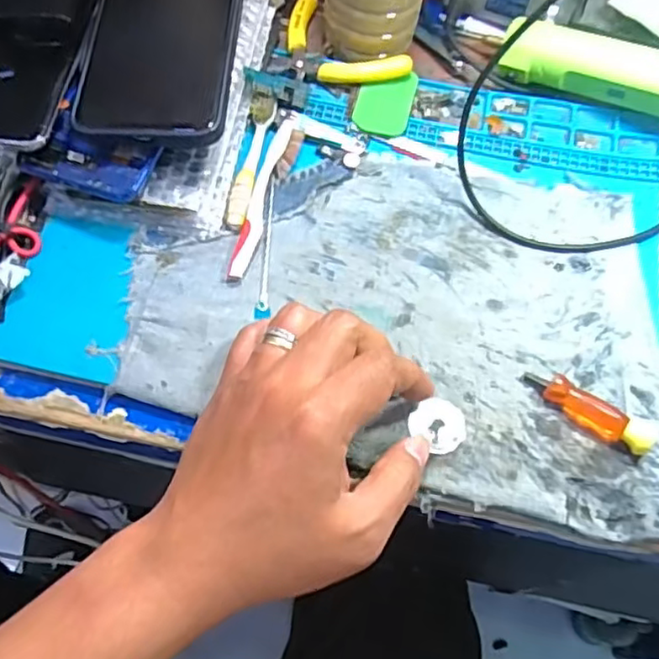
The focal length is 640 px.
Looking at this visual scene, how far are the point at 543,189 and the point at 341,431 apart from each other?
22.0cm

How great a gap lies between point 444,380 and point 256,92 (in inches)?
8.18

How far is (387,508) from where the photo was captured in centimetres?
26.8

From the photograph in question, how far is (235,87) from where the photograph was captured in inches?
15.00

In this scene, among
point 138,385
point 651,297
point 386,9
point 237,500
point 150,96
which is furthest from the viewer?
point 150,96

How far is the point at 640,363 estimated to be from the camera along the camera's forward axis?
1.103 ft

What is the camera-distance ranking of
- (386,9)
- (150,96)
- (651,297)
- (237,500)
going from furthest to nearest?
(150,96), (386,9), (651,297), (237,500)

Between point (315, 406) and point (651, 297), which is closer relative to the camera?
point (315, 406)

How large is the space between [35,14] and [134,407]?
23.1 cm

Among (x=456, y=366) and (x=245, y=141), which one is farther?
(x=245, y=141)

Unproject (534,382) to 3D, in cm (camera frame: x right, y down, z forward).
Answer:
(10.6, 2.8, 33.1)

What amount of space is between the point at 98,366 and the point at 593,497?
25.3 centimetres

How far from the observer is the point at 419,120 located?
1.336 ft

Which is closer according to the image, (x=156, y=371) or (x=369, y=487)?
(x=369, y=487)

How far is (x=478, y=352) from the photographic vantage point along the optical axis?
34.1 cm

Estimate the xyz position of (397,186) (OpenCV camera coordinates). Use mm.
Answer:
(41, -87, 386)

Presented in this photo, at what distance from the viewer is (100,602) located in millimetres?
248

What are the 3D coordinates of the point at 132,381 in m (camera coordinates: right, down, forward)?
(-0.099, 0.026, 0.321)

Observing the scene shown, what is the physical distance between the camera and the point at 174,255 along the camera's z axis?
35.5 cm

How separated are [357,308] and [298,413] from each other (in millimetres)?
106

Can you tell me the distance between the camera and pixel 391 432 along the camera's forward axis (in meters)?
0.32

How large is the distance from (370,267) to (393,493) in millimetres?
137

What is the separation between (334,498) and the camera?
0.845ft
